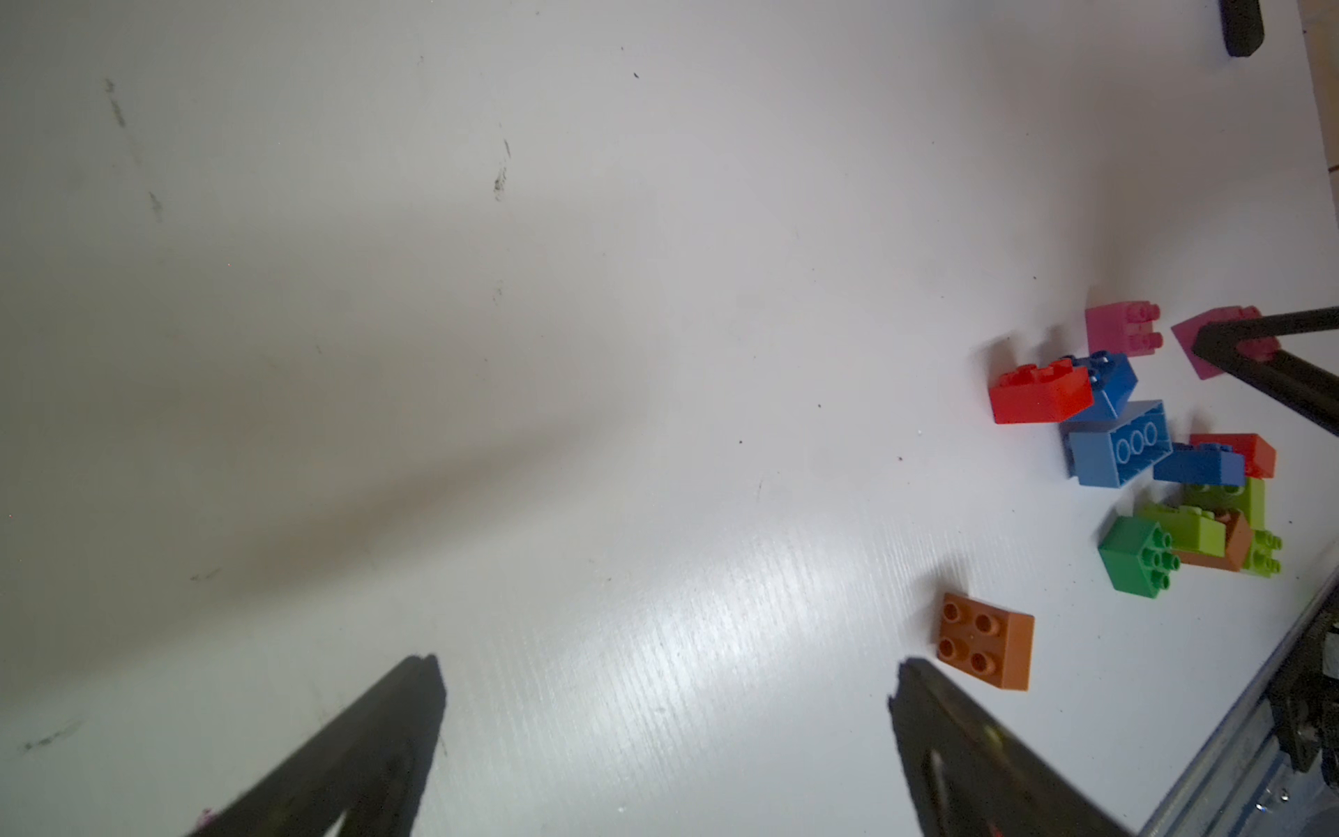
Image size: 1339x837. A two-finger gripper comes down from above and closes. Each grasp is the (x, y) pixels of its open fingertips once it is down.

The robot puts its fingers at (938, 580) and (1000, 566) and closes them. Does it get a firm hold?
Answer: No

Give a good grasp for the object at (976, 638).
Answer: [[921, 674], [1018, 602]]

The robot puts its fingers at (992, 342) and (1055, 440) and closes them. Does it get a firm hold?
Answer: Yes

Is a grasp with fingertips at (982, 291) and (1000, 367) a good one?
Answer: No

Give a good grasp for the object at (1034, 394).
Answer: [[1013, 347], [1035, 434]]

